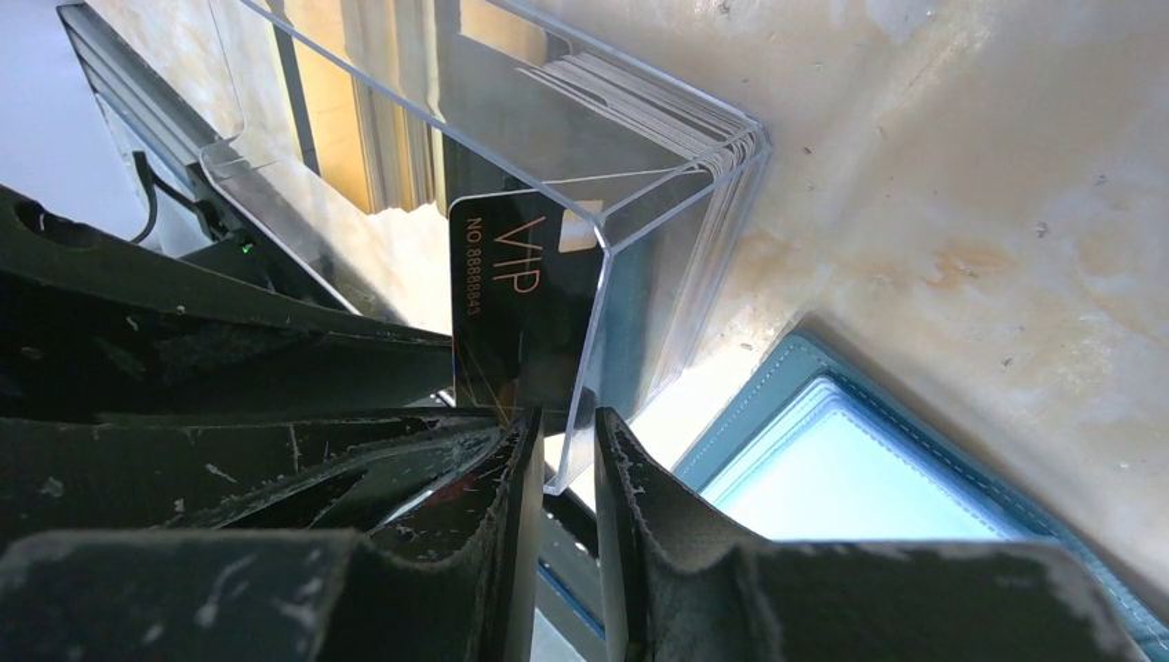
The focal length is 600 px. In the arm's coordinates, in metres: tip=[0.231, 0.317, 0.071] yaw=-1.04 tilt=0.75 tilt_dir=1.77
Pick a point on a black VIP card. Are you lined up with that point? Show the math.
Black VIP card: pixel (525, 251)
Going straight down, the gripper lands at: (650, 354)
Gap right in the image ≈ -0.004 m
Gap up in the image ≈ 0.048 m
Image right, in the arm's axes = (cos(yaw), sin(yaw)) = (cos(-1.04), sin(-1.04)) = (0.506, -0.862)
Image up, in the arm's axes = (-sin(yaw), cos(yaw)) = (0.862, 0.506)
Move = gap right * image right + gap up * image up = -0.004 * (0.506, -0.862) + 0.048 * (0.862, 0.506) = (0.039, 0.028) m
Goal = tip + move = (0.231, 0.317) + (0.039, 0.028) = (0.270, 0.345) m
Distance to move = sqrt(0.039^2 + 0.028^2) = 0.048 m
Lined up (within 0.02 m)? 0.048 >= 0.02, so no
